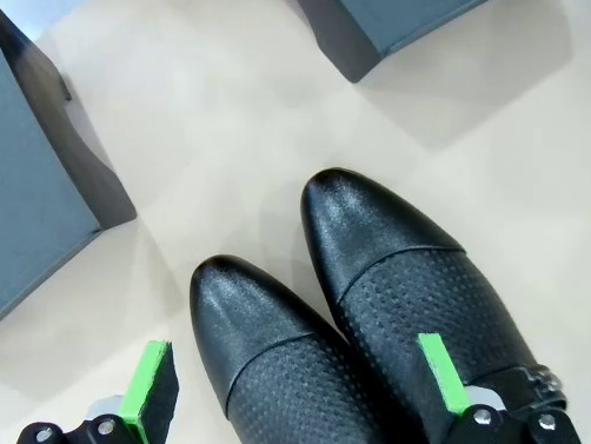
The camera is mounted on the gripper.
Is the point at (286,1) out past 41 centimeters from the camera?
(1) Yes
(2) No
2
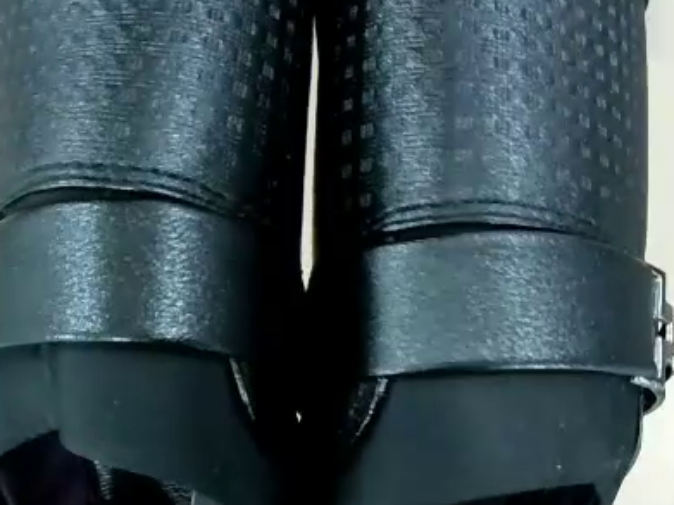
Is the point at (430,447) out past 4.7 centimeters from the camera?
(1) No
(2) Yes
2
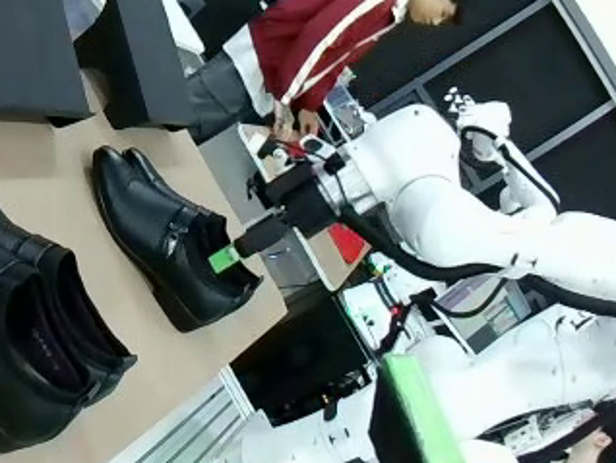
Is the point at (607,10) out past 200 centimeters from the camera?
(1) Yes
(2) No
1
